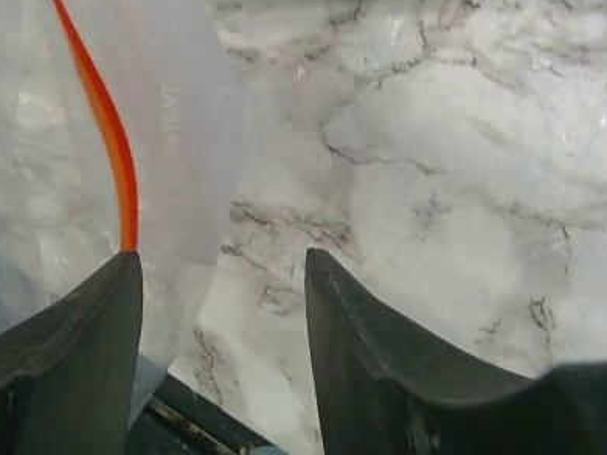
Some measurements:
> Find: distance between gripper tips and the bag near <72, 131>.
A. 22.0 centimetres
B. 43.7 centimetres
A
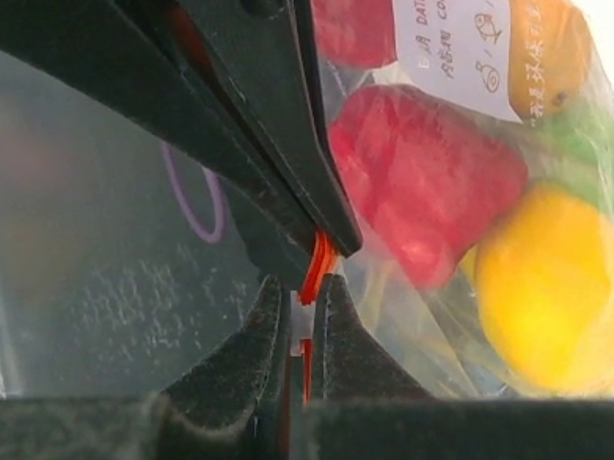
> Find: distance between gripper tips and the red toy near <429, 179>.
A. 21.4 centimetres
B. 12.3 centimetres
C. 65.3 centimetres
D. 37.4 centimetres
B
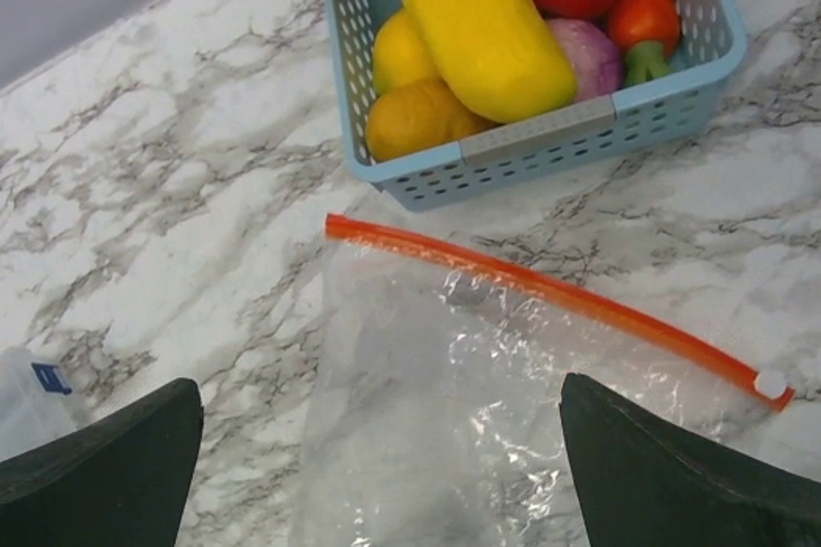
> Find: distance between gripper tips and the yellow fruit near <419, 117>.
A. 46.2 centimetres
B. 23.0 centimetres
B
